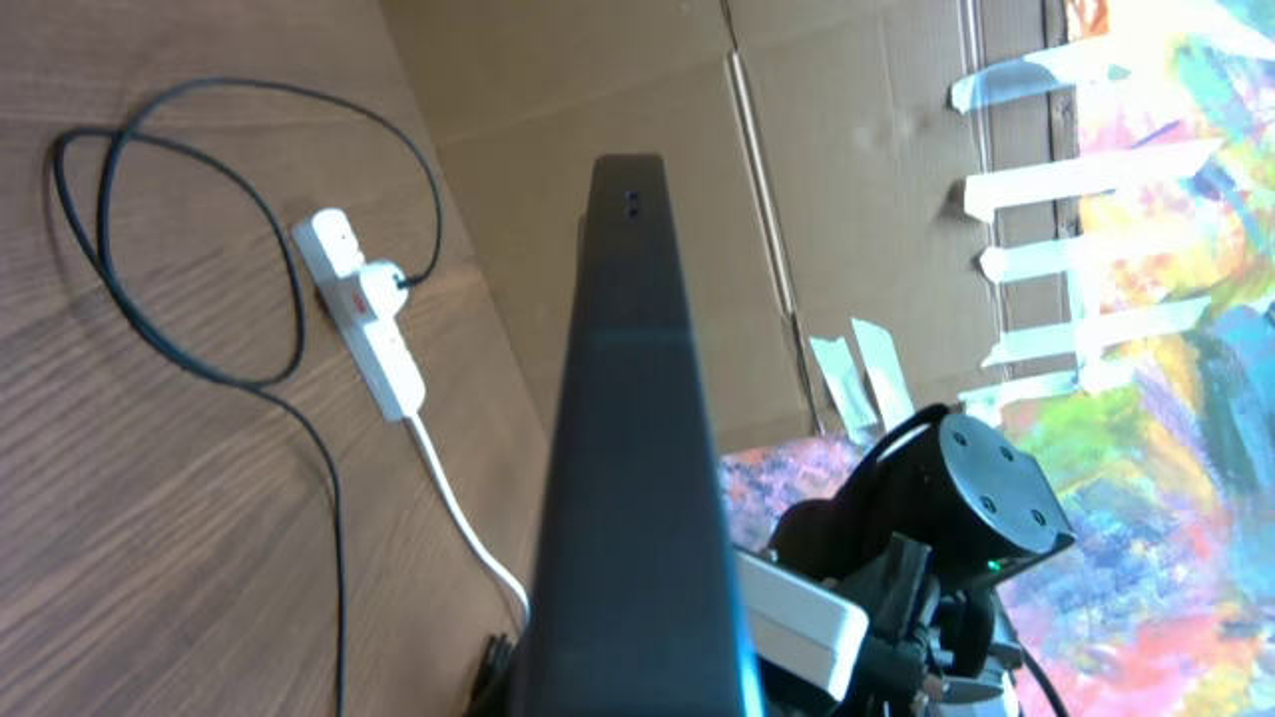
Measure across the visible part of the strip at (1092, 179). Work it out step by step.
Real size: about 32.7 cm
Edges: (965, 201), (1205, 160)
Apparent size = sqrt((1205 - 965)^2 + (201 - 160)^2) = 243 px
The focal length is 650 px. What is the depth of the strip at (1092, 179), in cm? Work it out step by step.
Distance = focal length * real size / apparent size = 650 * 32.7 / 243 = 87.5 cm
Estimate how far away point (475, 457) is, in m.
0.822
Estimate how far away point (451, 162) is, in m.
0.961
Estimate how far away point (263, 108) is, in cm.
57.5
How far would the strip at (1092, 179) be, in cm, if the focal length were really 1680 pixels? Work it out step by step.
Distance = focal length * real size / apparent size = 1680 * 32.7 / 243 = 226.1 cm
